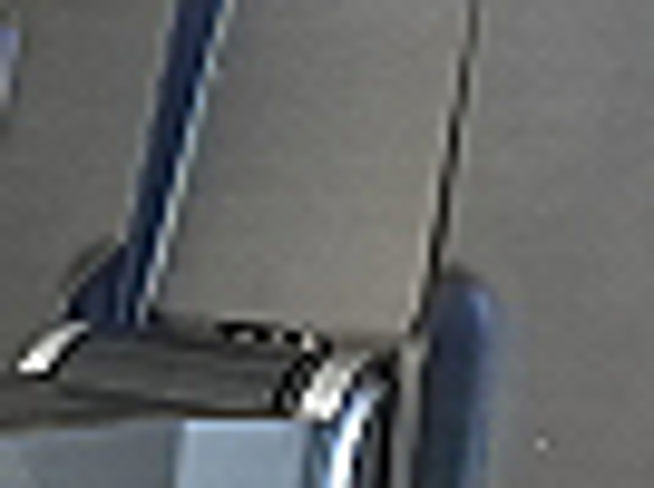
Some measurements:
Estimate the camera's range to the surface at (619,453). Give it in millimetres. I'd estimate 391 millimetres.
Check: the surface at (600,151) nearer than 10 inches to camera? Nope.
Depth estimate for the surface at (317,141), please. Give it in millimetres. The camera is 537 millimetres from the surface at (317,141).
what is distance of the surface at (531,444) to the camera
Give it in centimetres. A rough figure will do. 40 centimetres from the camera.
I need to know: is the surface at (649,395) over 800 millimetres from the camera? Nope.
